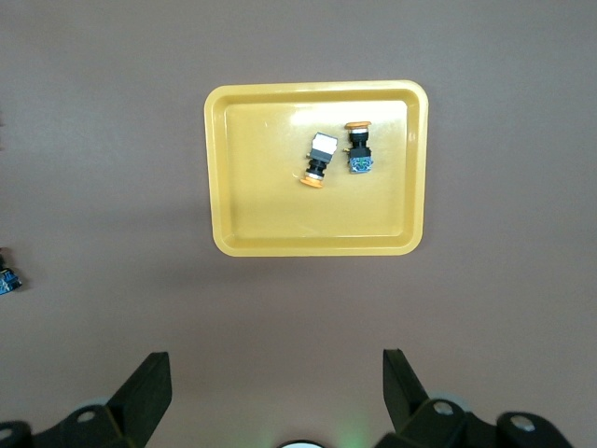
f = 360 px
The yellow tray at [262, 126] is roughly 33.0 centimetres across.
